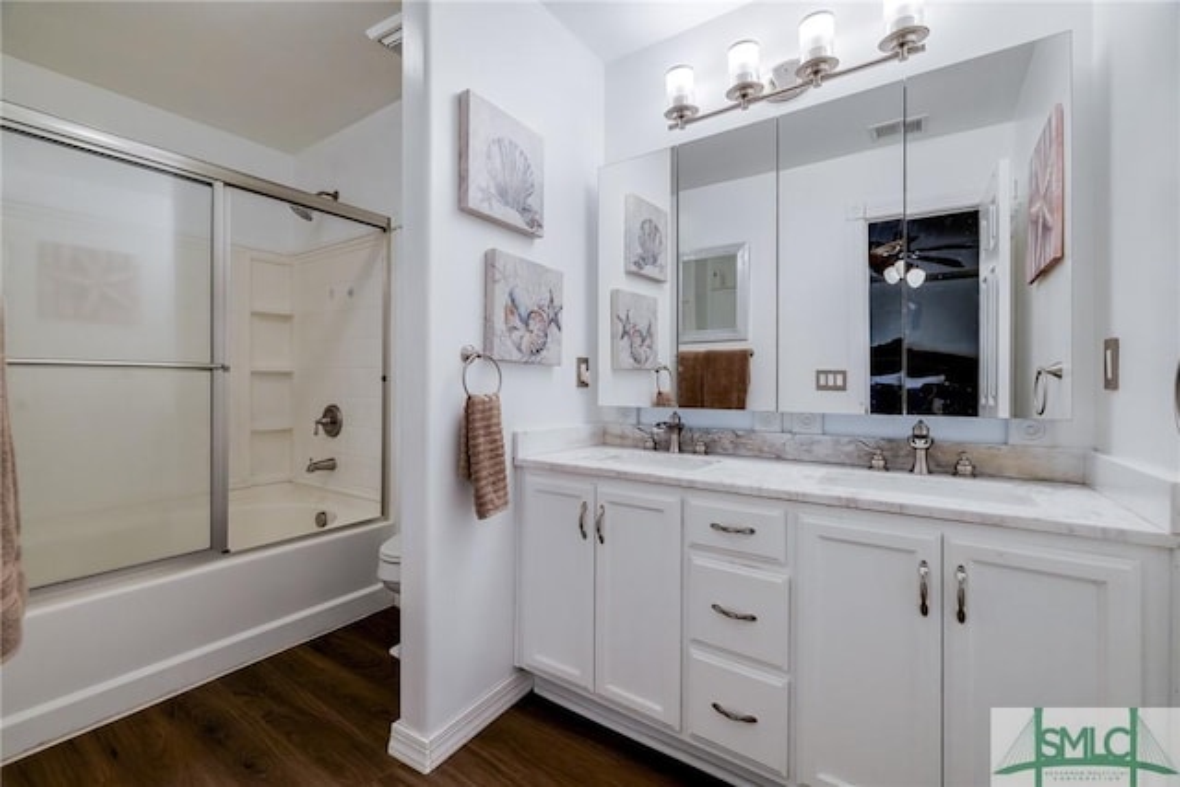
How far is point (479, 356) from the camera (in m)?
1.637
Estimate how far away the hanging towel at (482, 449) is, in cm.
158.2
